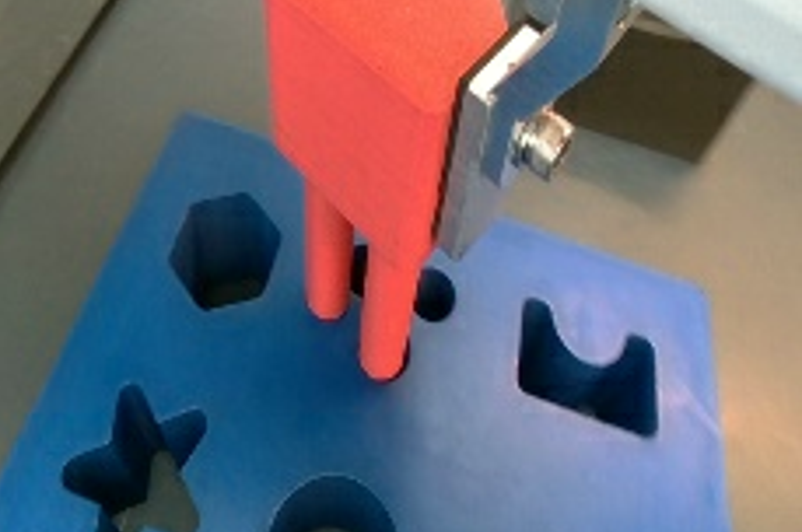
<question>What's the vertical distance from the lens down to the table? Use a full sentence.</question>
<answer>The lens's height over the table is 0.23 m.</answer>
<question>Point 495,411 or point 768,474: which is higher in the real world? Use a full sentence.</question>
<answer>Of point 495,411 and point 768,474, point 495,411 is higher.</answer>
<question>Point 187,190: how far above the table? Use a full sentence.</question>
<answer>Measured up from the table, point 187,190 is at 0.05 m.</answer>
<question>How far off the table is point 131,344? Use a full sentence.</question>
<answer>Point 131,344 is 0.05 m above the table.</answer>
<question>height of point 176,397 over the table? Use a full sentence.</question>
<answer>Point 176,397 is 0.05 m above the table.</answer>
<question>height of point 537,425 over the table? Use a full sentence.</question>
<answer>Relative to the table, the height of point 537,425 is 0.05 m.</answer>
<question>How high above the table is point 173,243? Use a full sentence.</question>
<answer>Point 173,243 is 0.05 m above the table.</answer>
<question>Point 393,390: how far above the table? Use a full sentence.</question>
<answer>Point 393,390 is 0.05 m above the table.</answer>
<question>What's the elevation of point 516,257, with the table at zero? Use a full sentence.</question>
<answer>Relative to the table, the height of point 516,257 is 0.05 m.</answer>
